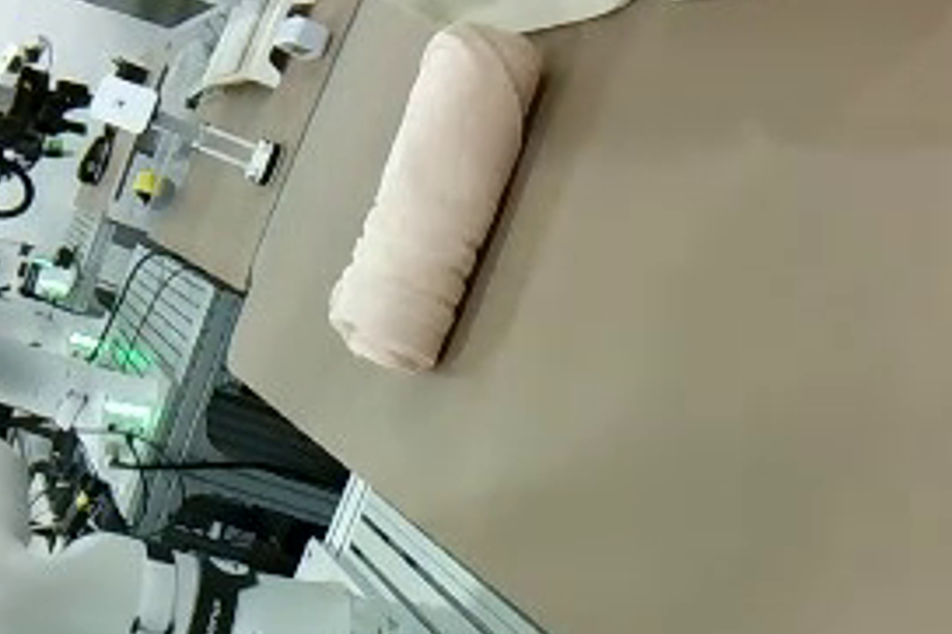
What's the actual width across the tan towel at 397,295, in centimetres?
7.1

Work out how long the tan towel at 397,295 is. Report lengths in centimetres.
21.5

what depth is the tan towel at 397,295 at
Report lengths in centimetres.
74.3

